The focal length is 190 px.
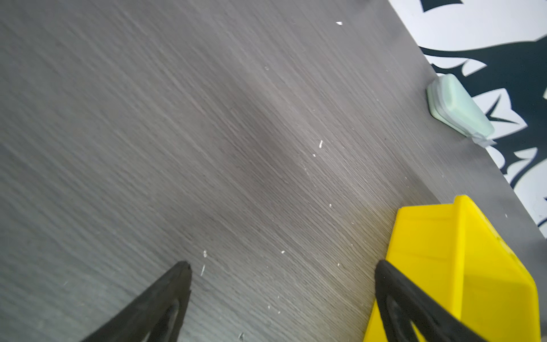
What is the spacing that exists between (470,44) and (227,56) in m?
0.557

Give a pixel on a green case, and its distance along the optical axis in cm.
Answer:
(458,107), 35.3 cm

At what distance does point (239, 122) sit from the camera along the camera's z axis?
18.3 centimetres

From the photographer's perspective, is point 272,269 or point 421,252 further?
point 421,252

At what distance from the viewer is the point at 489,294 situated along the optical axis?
251 millimetres

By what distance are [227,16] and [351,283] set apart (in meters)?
0.297

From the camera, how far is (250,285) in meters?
0.156

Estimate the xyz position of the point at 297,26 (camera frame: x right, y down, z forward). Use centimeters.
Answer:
(3.0, -17.4, 25.1)

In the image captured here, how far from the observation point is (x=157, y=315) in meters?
0.071

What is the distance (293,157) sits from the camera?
0.203 m

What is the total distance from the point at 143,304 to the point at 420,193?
1.173ft

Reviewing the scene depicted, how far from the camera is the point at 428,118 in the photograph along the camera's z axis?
14.50 inches

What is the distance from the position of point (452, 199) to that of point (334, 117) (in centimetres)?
28.5

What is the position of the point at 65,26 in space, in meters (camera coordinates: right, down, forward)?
(-0.151, -0.096, 0.138)

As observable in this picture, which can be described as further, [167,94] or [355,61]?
[355,61]

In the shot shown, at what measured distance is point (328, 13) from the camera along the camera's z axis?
0.290m

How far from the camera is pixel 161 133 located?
0.151 metres

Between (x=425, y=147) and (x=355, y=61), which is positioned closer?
(x=355, y=61)
